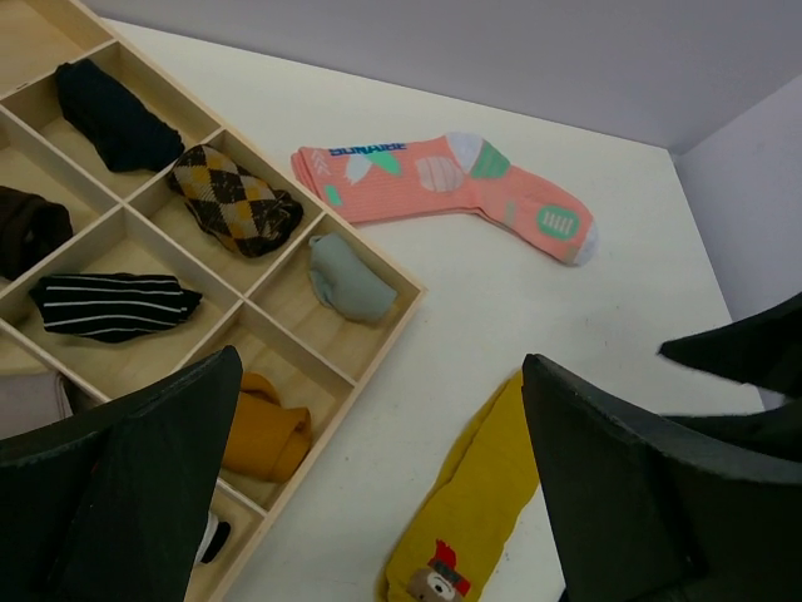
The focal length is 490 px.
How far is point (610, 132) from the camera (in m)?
0.731
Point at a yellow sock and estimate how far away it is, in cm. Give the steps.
Location: (481, 514)
Endpoints: (437, 478), (518, 521)
Size in pixels = √((518 − 437)² + (521 − 478)²) = 92 px
Physical size ≈ 8.2 cm
Depth = focal length × physical size / size in pixels = 490 × 8.2 / 92 = 43.7 cm
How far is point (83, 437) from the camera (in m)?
0.080
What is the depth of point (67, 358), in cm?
33.7
